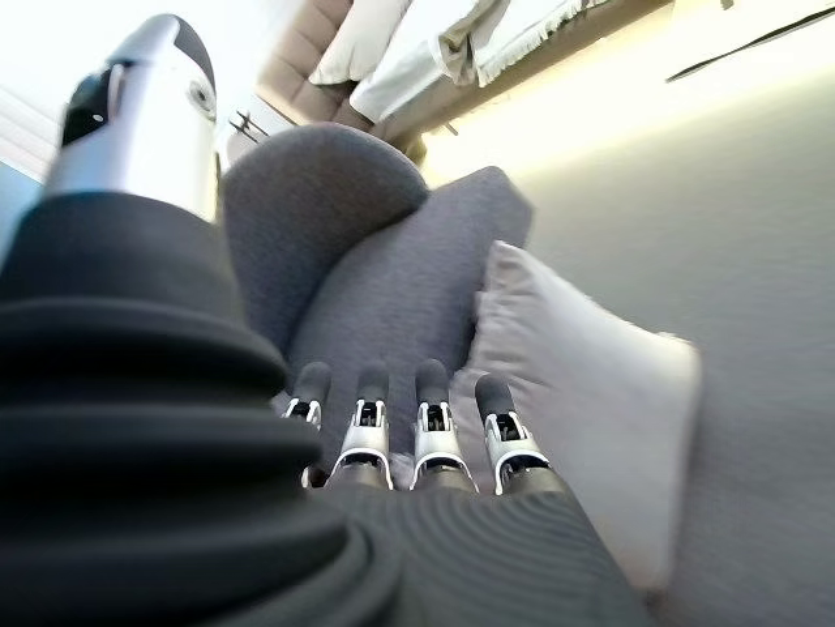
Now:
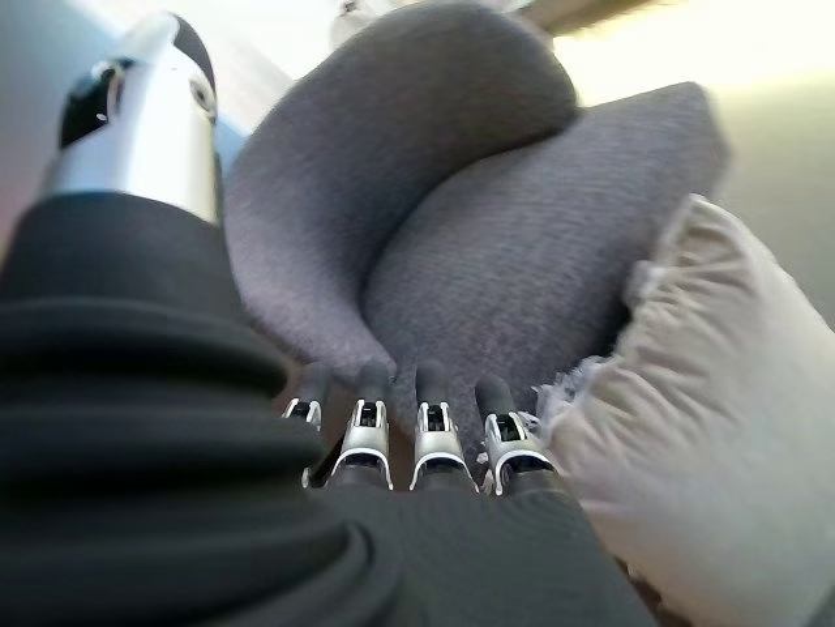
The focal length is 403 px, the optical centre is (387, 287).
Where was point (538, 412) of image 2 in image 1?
hidden
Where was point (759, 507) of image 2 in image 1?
[583, 448]
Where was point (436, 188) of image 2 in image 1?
[335, 265]
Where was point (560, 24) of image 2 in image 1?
[417, 130]
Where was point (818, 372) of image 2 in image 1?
[595, 344]
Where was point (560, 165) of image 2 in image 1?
[417, 233]
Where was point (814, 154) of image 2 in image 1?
[598, 202]
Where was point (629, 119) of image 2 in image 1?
[455, 196]
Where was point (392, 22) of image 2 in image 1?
[274, 144]
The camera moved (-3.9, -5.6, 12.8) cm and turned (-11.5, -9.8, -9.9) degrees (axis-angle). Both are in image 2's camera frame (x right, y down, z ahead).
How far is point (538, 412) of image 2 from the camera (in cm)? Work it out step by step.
Same point in image 1: hidden, so can't triangulate
Depth by eye: about 48.5 cm
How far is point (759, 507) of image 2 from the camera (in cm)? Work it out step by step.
Same point in image 1: (583, 448)
Lens distortion: small
Without the rotation = (583, 448) rotated by (11.5, 9.8, 9.9) degrees = (633, 408)
Disparity in x = 633 - 759 = -126 px
Pixels from centre = 633 - 387 = 246 px
Depth = (focal length * move right - pixels from centre * move ahead) / disparity = (403 * (-3.9) - 246 * 12.8) / (-126) = (-1571.7 - 3148.8) / (-126) = -4720.5 / (-126) = 37.5 cm
